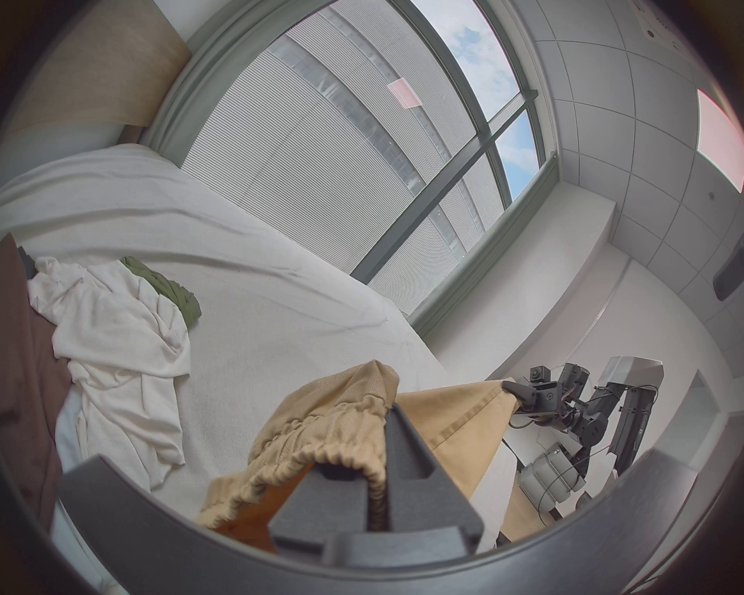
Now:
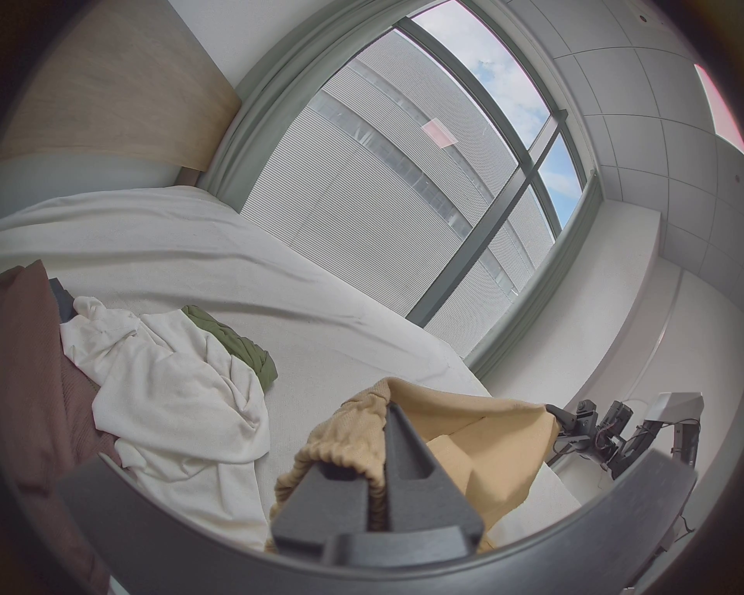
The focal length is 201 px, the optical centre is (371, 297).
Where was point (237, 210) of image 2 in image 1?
[178, 165]
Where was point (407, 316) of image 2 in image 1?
[352, 273]
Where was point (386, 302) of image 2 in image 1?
[331, 257]
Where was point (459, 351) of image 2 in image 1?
[402, 308]
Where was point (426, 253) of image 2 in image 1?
[372, 210]
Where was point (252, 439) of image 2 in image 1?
[174, 361]
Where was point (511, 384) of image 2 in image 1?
[450, 342]
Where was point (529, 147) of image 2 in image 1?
[490, 118]
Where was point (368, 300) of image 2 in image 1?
[310, 254]
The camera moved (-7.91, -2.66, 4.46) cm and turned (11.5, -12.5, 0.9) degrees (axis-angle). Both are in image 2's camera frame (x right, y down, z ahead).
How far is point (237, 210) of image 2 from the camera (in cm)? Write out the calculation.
Match in image 1: (178, 165)
Lens distortion: too large to triangulate
Estimated depth ≈ 84.4 cm
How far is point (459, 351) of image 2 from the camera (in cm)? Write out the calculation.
Match in image 1: (402, 308)
Lens distortion: small
Corrected for the turn = (402, 308) rotated by (-11.5, 12.5, -0.9) degrees = (452, 351)
Disparity in x = 452 - 459 = -7 px, too small to triangulate
Estimated depth ≈ 167.6 cm
